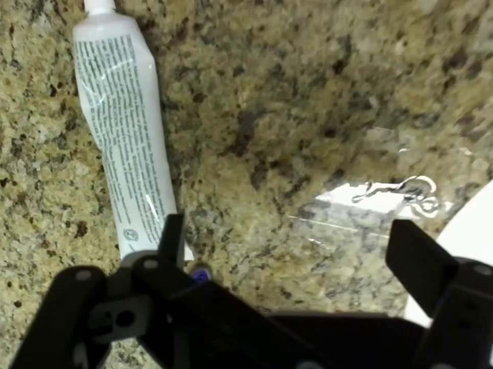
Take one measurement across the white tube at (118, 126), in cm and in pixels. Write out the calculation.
Physical size ≈ 4.4 cm
Edge pixels: (90, 131), (161, 120)
Size in pixels = √((161 - 90)² + (131 - 120)²) = 72 px
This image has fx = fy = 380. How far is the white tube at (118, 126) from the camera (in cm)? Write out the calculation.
Depth = focal length × physical size / size in pixels = 380 × 4.4 / 72 = 23.2 cm
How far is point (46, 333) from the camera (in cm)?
8.5
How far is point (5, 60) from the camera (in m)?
0.25
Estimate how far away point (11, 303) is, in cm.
30.2
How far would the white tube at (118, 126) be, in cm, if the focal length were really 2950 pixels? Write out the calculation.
Depth = focal length × physical size / size in pixels = 2950 × 4.4 / 72 = 180.3 cm
